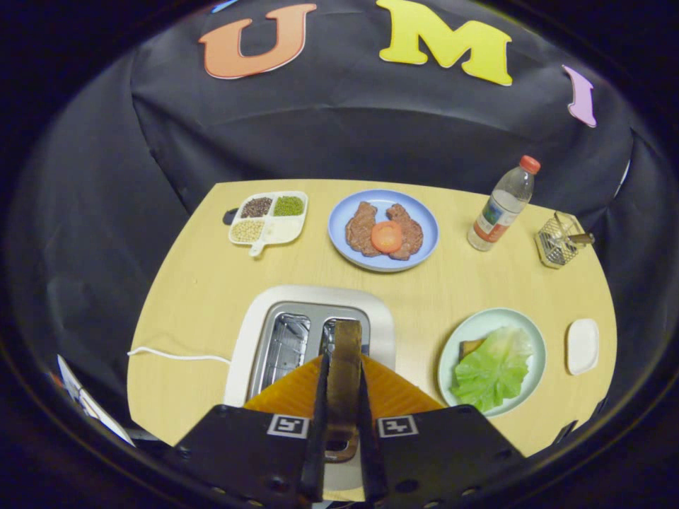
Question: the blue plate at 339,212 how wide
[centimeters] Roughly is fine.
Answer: roughly 21cm

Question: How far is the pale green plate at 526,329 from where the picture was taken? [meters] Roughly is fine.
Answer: It's 0.27m away.

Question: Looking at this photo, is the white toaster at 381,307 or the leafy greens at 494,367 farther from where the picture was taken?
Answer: It's the leafy greens.

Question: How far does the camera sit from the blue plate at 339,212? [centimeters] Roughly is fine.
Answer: I'd say 44cm.

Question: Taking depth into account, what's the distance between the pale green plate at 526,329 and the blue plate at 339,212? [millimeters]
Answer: Estimated: 432mm.

